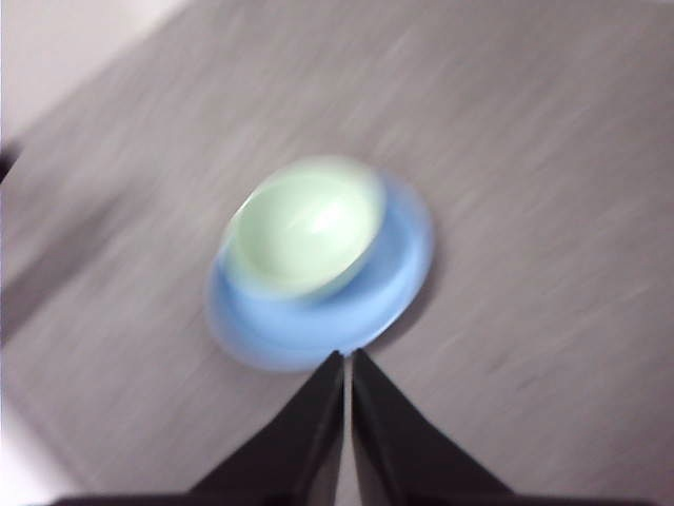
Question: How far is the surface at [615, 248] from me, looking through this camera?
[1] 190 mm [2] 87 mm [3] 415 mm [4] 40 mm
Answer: 3

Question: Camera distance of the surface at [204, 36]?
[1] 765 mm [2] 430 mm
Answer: 1

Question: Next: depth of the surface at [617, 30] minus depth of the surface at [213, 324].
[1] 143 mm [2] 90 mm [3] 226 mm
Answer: 1

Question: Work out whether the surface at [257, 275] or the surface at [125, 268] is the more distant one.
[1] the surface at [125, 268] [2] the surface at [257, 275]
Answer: 1

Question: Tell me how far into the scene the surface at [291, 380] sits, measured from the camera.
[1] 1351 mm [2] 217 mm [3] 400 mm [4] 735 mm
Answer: 3

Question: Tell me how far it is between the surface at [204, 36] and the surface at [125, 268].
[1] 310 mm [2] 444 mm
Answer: 2

